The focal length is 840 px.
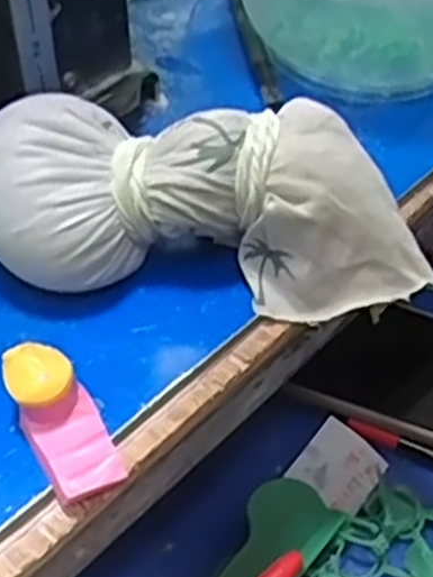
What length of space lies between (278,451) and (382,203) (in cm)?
15.3

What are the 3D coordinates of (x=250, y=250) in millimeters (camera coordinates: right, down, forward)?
(11, -12, 280)

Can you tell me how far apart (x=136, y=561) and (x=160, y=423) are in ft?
0.401

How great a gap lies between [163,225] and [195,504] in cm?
15.1

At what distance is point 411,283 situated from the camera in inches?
11.14

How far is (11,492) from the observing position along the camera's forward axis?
9.23 inches

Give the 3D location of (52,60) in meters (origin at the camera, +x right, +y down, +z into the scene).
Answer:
(-0.058, -0.079, 0.309)

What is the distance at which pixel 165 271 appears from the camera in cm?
29.1

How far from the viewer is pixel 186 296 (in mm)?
284

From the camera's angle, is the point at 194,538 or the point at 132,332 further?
the point at 194,538

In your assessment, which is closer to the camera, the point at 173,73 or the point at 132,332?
the point at 132,332

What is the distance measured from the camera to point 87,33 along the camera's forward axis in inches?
12.46

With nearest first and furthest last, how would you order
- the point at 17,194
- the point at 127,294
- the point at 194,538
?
the point at 17,194 → the point at 127,294 → the point at 194,538

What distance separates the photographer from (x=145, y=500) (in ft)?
0.916

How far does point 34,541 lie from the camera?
0.229 metres

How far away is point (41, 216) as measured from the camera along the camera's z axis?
256 millimetres

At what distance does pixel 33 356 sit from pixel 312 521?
0.168 m

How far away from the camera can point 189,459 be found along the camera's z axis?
288 mm

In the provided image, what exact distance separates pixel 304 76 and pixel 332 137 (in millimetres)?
92

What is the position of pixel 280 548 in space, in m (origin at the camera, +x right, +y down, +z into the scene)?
(0.027, 0.110, 0.345)

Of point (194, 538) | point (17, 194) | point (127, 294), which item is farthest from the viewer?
point (194, 538)

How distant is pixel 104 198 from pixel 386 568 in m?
0.207
